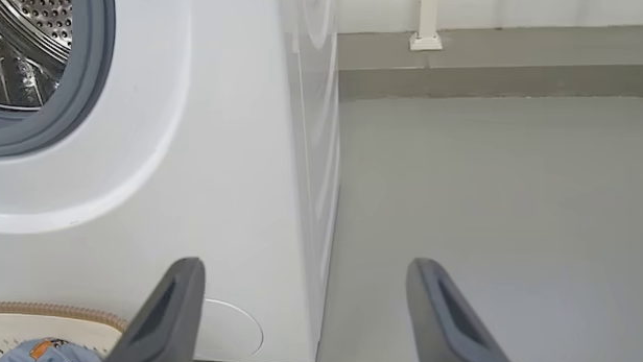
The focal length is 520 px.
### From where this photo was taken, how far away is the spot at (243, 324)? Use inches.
20 inches

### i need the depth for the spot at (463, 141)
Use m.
0.96 metres

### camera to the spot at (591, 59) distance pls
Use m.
1.07 metres

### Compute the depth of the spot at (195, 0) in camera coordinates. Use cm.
33 centimetres

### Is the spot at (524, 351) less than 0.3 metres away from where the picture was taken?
no

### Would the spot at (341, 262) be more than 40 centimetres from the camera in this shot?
yes

